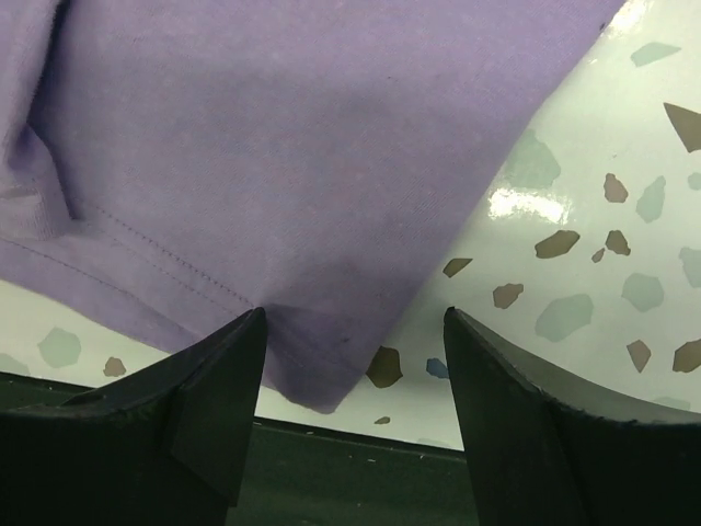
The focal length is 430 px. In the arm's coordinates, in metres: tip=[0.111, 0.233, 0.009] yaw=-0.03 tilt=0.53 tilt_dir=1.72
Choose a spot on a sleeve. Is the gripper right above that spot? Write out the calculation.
Sleeve: pixel (33, 203)
Spot straight below the gripper: (356, 318)
Offset right in the image ≈ -0.089 m
Offset up in the image ≈ 0.043 m
Image right, in the arm's axes = (cos(yaw), sin(yaw)) = (cos(-0.03), sin(-0.03)) = (1.000, -0.030)
Image up, in the arm's axes = (-sin(yaw), cos(yaw)) = (0.030, 1.000)
Move = offset right * image right + offset up * image up = -0.089 * (1.000, -0.030) + 0.043 * (0.030, 1.000) = (-0.088, 0.046) m
Goal = tip + move = (0.111, 0.233) + (-0.088, 0.046) = (0.023, 0.279) m
Distance to move = sqrt((-0.088)^2 + 0.046^2) = 0.099 m
Lined up (within 0.02 m)? 0.099 >= 0.02, so no
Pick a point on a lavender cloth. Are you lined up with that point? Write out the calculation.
Lavender cloth: pixel (215, 158)
Spot straight below the gripper: (356, 318)
Offset right in the image ≈ -0.043 m
Offset up in the image ≈ 0.055 m
Image right, in the arm's axes = (cos(yaw), sin(yaw)) = (cos(-0.03), sin(-0.03)) = (1.000, -0.030)
Image up, in the arm's axes = (-sin(yaw), cos(yaw)) = (0.030, 1.000)
Move = offset right * image right + offset up * image up = -0.043 * (1.000, -0.030) + 0.055 * (0.030, 1.000) = (-0.041, 0.056) m
Goal = tip + move = (0.111, 0.233) + (-0.041, 0.056) = (0.070, 0.289) m
Distance to move = sqrt((-0.041)^2 + 0.056^2) = 0.069 m
Lined up (within 0.02 m)? 0.069 >= 0.02, so no
